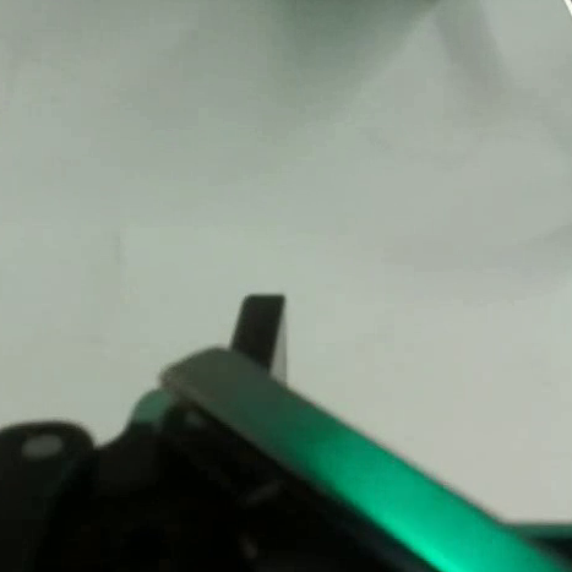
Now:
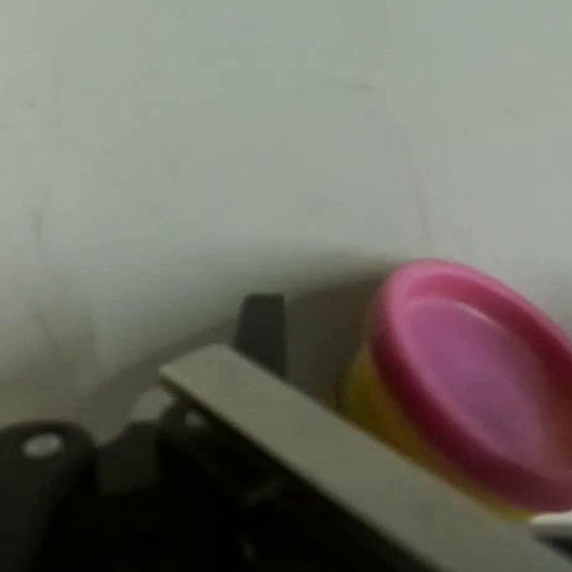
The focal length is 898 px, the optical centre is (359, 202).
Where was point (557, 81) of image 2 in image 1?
hidden
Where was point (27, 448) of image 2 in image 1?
on the gripper
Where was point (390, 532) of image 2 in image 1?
on the gripper
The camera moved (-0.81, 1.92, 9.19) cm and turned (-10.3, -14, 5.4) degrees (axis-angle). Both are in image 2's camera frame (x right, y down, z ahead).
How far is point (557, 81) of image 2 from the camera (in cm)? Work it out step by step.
Same point in image 1: hidden, so can't triangulate
Depth by eye ≈ 18.1 cm
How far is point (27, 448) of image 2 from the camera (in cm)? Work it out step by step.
Same point in image 1: it moves with the camera, so can't triangulate
Depth by eye ≈ 10.2 cm
